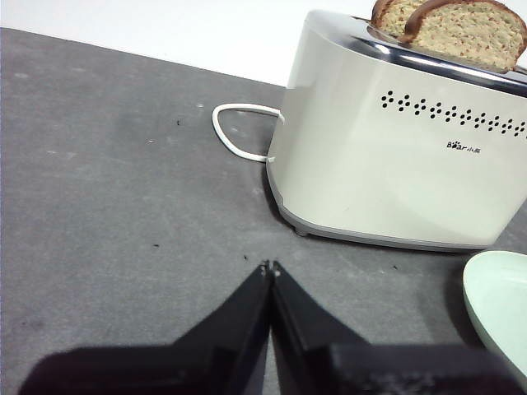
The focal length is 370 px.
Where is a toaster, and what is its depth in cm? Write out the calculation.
Location: (398, 150)
Edges: (378, 243), (430, 54)
Apparent size = √((430 - 378)² + (243 - 54)²) = 196 px
Actual size ≈ 17.3 cm
Distance from the camera = focal length · actual size / apparent size = 370 · 17.3 / 196 = 32.7 cm
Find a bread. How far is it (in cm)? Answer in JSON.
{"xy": [480, 32], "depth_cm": 29.2}
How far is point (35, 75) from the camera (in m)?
0.523
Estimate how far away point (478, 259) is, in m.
0.356
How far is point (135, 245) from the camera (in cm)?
30.3
